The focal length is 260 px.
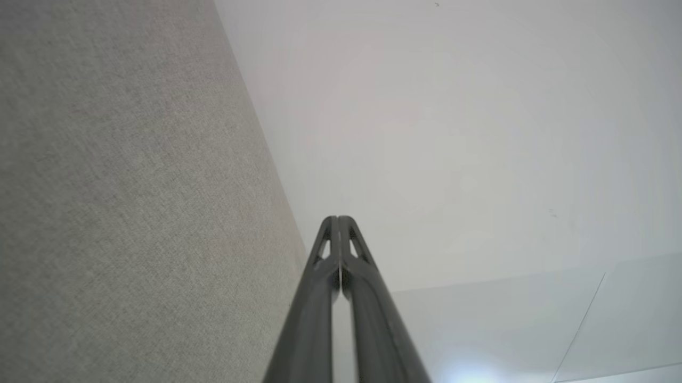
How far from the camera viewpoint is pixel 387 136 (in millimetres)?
568

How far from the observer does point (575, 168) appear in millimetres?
538

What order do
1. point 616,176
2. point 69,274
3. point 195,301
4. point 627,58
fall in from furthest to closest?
point 616,176 > point 627,58 > point 195,301 > point 69,274

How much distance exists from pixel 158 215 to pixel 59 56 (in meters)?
0.108

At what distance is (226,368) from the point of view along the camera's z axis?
0.226 meters

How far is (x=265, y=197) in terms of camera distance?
35.6 cm

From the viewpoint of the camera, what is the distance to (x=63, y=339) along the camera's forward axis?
0.400 ft

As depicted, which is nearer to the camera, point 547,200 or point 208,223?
point 208,223

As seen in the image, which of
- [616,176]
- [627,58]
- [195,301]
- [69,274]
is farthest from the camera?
[616,176]

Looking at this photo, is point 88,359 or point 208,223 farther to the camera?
point 208,223

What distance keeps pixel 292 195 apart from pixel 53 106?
0.562 meters

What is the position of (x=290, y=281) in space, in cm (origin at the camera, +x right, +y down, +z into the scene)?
(-7.1, 14.7, 38.7)

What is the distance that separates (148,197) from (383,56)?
45.1 cm

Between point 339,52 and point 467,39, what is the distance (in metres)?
0.228

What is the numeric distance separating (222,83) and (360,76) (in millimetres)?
288

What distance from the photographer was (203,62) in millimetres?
275

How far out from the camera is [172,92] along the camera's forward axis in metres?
0.219

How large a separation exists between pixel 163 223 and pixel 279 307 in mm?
203

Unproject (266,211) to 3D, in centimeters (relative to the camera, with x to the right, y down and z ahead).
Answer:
(-9.6, 4.0, 34.6)

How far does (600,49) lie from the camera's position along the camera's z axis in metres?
0.414

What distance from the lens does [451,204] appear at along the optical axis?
630 millimetres

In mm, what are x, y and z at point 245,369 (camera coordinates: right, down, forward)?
(-91, 183, 250)

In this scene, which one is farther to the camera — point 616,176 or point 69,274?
point 616,176
